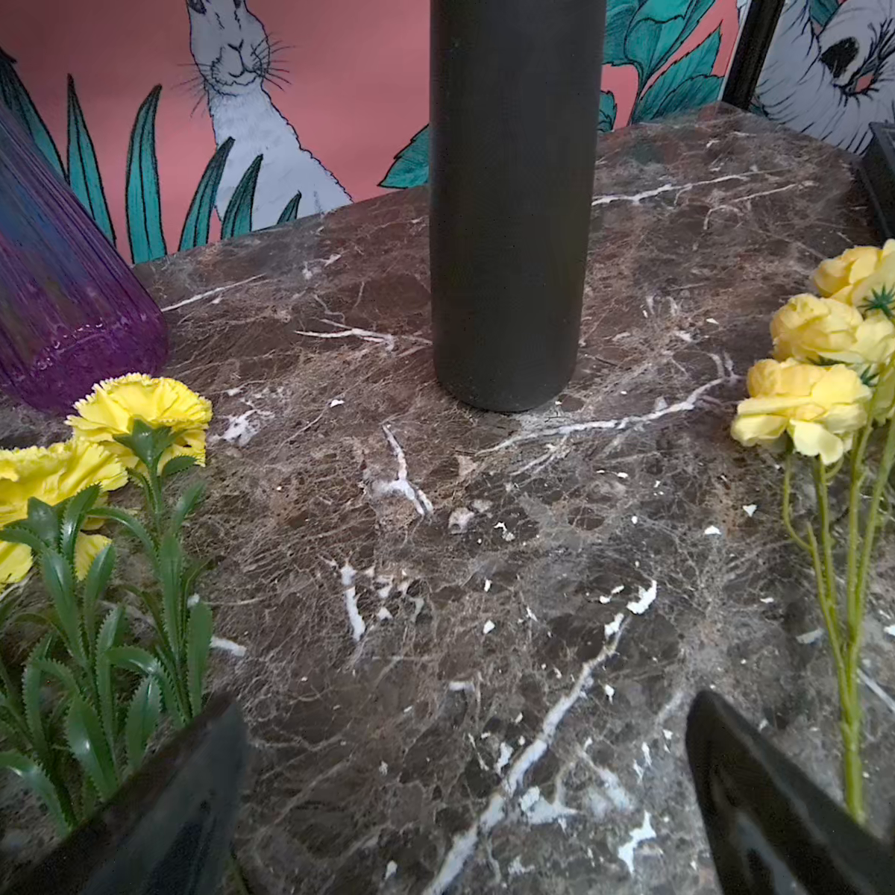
The gripper, to aim squarely at the black cylinder seen at (x=516, y=54), must move in the image up.
In the left-right direction, the black cylinder seen at (x=516, y=54) is displaced from the claw by 2.2cm right.
